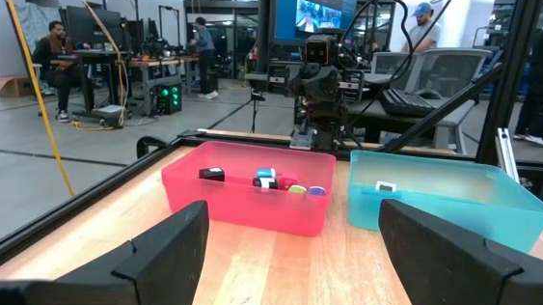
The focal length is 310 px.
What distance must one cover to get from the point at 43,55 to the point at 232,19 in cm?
287.3

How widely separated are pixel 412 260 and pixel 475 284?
23 mm

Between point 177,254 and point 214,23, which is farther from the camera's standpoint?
point 214,23

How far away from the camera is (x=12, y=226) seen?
1823mm

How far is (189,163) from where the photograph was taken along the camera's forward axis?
1.790 feet

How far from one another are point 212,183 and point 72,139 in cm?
377.2

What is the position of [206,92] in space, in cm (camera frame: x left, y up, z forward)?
(115.0, 107.0, 553.9)

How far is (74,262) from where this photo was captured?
1.181ft

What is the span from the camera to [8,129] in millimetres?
3733

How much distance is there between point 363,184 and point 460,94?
0.303 m

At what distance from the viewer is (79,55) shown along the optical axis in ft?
12.398

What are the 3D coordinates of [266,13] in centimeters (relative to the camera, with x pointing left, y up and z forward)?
(1.7, 48.4, 109.5)

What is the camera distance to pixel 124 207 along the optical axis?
48.8 cm

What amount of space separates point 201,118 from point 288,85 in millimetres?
4163

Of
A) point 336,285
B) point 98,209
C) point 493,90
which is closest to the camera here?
point 336,285

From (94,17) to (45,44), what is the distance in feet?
2.298

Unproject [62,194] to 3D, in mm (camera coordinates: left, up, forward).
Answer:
(1550, -311, 2254)

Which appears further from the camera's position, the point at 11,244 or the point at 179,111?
the point at 179,111

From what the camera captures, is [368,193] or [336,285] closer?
[336,285]

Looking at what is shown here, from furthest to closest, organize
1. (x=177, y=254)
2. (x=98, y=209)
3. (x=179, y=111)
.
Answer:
1. (x=179, y=111)
2. (x=98, y=209)
3. (x=177, y=254)

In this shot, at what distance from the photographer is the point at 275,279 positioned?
0.353 m

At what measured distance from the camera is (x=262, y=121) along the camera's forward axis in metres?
3.798

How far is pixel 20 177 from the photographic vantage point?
2492 millimetres
